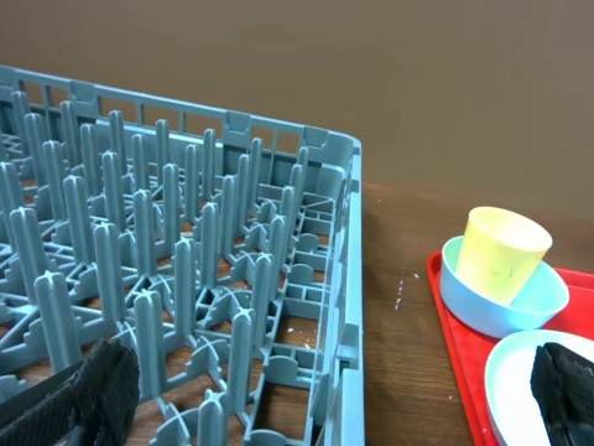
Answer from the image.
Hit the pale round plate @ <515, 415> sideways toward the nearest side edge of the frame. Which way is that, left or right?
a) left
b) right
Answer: b
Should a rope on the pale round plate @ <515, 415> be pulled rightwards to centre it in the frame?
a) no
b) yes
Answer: a
